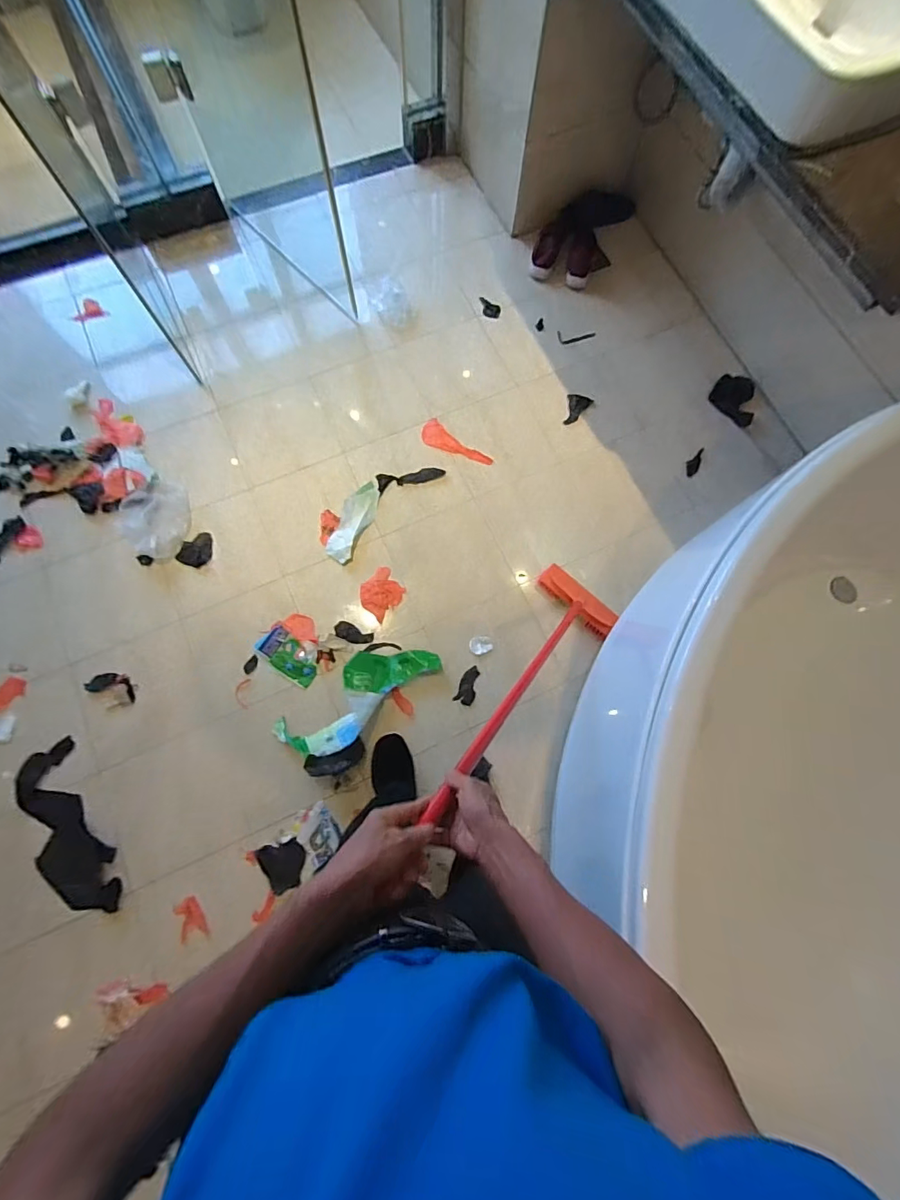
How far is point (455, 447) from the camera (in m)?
1.469
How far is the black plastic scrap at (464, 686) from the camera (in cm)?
131.2
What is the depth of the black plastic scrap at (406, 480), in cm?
144.3
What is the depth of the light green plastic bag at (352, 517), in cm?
140.8
